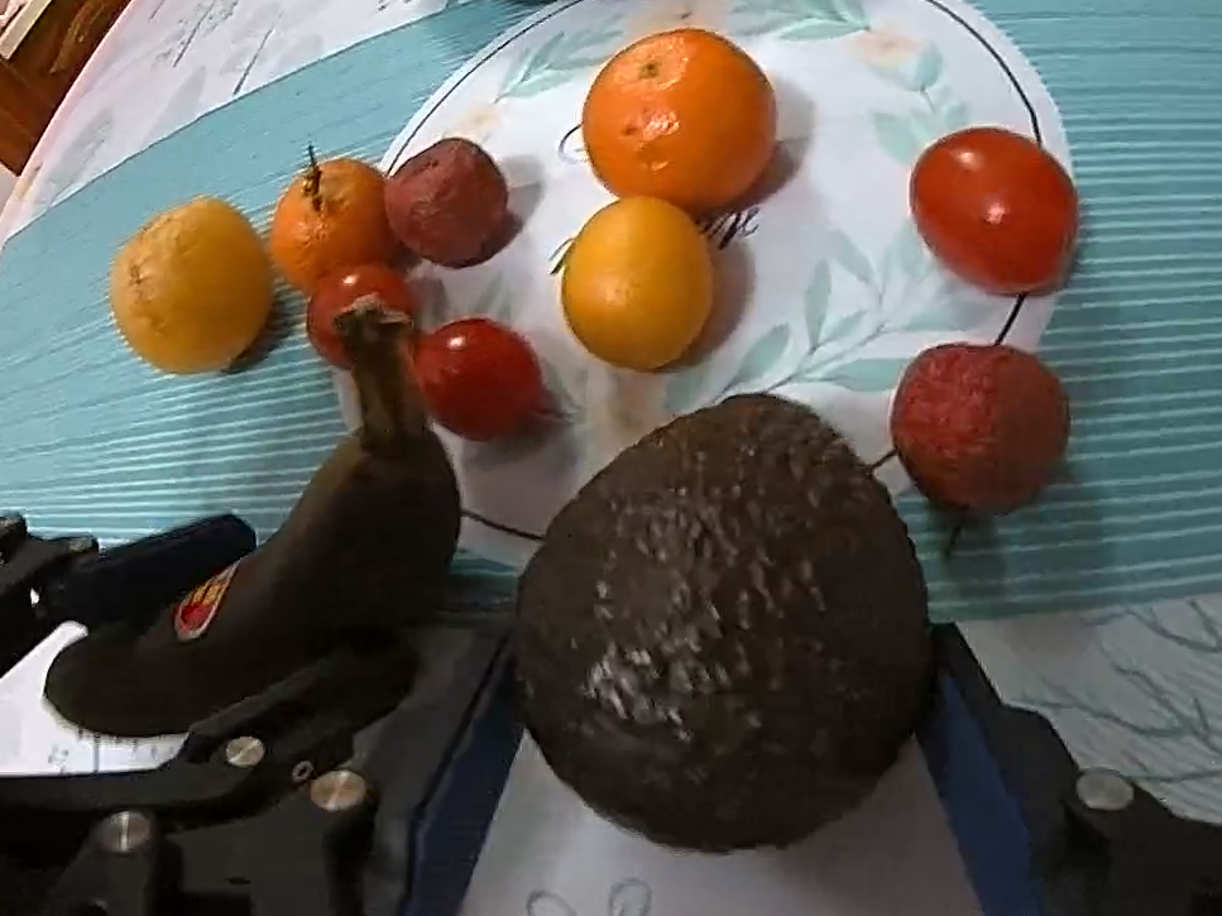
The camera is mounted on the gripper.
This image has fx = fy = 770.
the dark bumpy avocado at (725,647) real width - 2.3 inches
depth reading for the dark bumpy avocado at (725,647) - 3.5 inches
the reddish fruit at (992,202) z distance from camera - 5.3 inches
